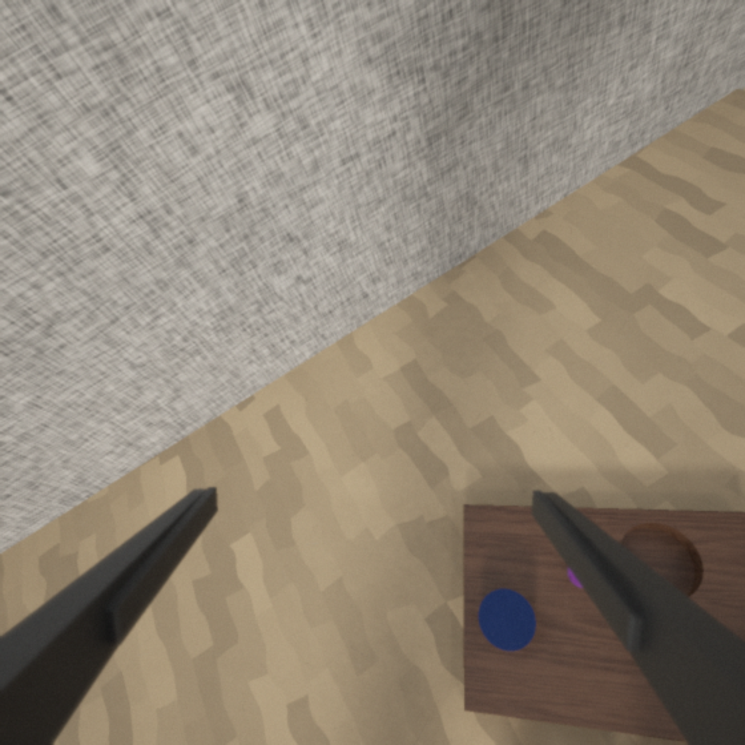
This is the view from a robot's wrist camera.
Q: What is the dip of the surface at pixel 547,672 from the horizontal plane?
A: 0°
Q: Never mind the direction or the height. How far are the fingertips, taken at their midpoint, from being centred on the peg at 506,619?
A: 30 mm
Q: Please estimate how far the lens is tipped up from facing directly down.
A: 34°
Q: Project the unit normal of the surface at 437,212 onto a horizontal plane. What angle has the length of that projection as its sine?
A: 90°
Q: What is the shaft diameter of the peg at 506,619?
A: 35 mm
